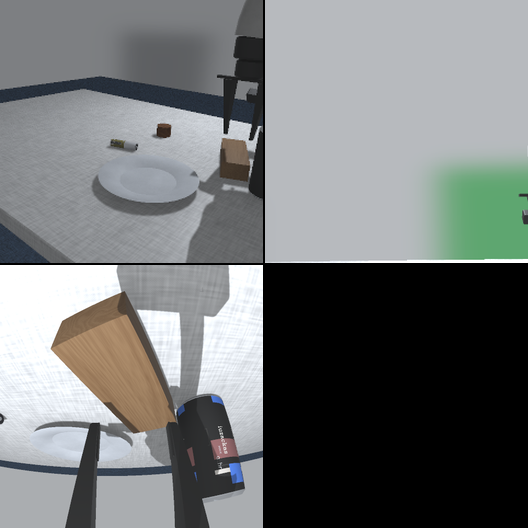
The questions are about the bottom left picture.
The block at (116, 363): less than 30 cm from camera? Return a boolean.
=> true
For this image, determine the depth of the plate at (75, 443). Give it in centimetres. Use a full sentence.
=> The estimated depth of the plate at (75, 443) from the camera is 31.8 cm.
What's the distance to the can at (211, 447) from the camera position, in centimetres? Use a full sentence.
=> The range from the camera to the can at (211, 447) is 17.0 cm.
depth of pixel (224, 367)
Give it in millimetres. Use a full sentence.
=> From where the picture was taken, pixel (224, 367) is about 172 mm away.
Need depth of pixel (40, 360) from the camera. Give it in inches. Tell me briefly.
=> The distance between the lens and pixel (40, 360) is 6.0 in.
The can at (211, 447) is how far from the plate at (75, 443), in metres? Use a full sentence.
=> In the real scene, the plate at (75, 443) and the can at (211, 447) are separated by 0.239 m, point to point.
